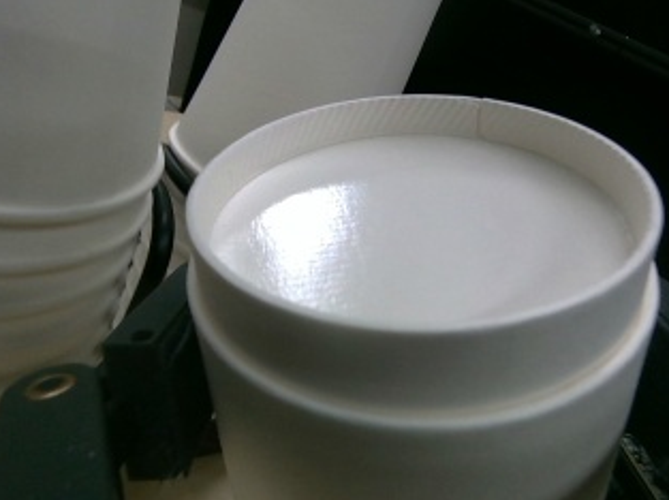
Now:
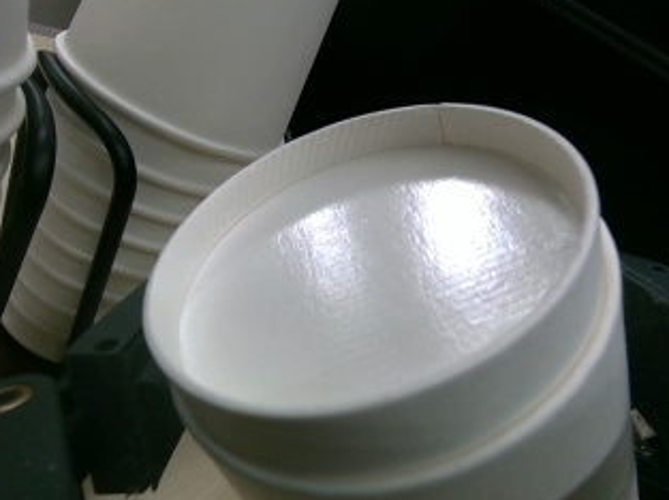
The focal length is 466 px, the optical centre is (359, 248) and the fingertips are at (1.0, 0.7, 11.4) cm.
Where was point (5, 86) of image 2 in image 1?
[142, 192]
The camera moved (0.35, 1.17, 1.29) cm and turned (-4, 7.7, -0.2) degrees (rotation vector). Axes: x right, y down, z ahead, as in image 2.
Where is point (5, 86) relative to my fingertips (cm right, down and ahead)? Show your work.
In image 1: (142, 192)
Lens distortion: small
With the camera's turn undone = (142, 192) rotated by (4, -7.7, 0.2) degrees = (57, 152)
Parallax in y = 152 - 86 = 66 px
Pixels from centre = 152 - 248 = -96 px
Depth = (focal length × move down - pixels from centre × move ahead) / parallax = (466 × 1.17 - (-96) × 1.29) / 66 = (545.22 - (-123.84)) / 66 = 669.06 / 66 = 10.1 cm
Right of the camera ≈ -7.8 cm
Down from the camera ≈ -3.6 cm
From the fingertips = (right, down, depth) - fingertips = (-7.8, -3.6, 10.1) - (1.0, 0.7, 11.4) = (-8.8, -4.3, -1.3) cm
If I closed now, would that point be between the fingertips? no
